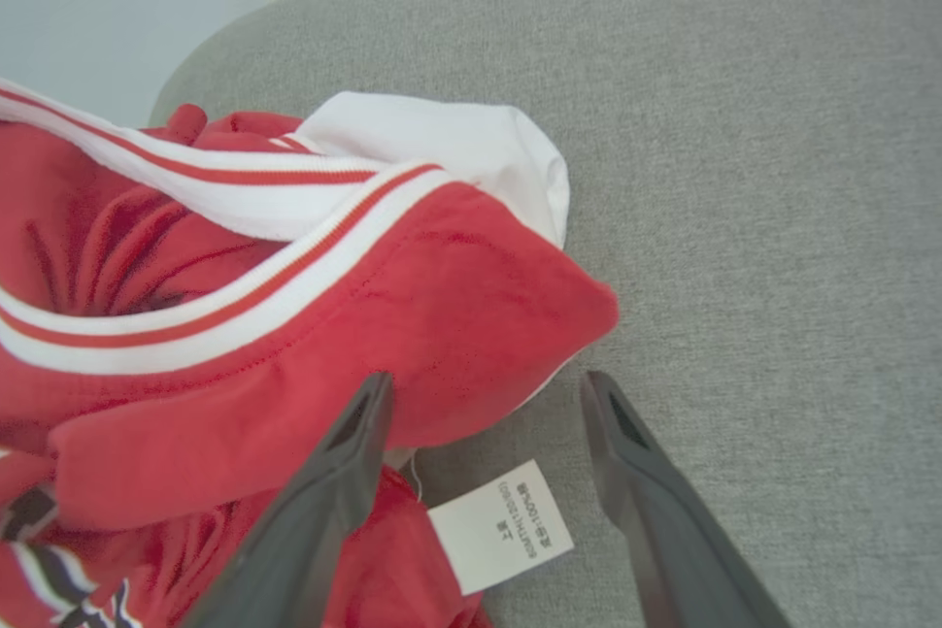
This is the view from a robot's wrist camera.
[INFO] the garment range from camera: 0.126 m
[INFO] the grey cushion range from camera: 0.145 m
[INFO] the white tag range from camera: 0.121 m
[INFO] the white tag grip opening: 0.031 m
